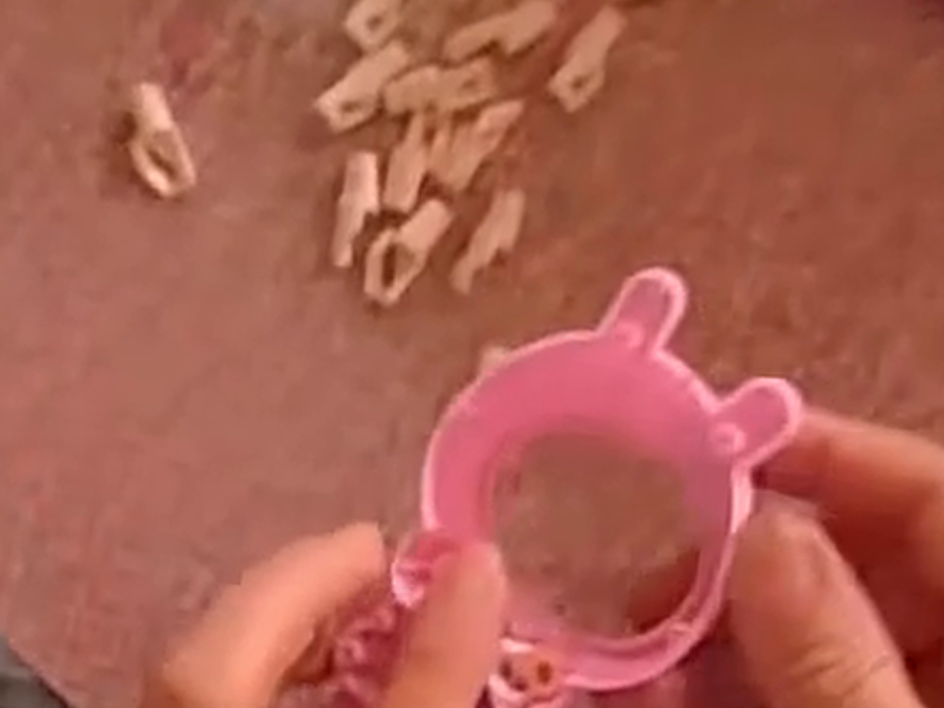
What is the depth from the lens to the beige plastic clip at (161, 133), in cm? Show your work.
Edge pixels: (134, 85), (175, 199)
True span across the line of sight ≈ 2.7 cm
Span in the image = √((175 - 134)² + (199 - 85)²) = 121 px
Focal length ≈ 1680 px
Distance from the camera = focal length · true span / span in the image = 1680 · 2.7 / 121 = 37.5 cm
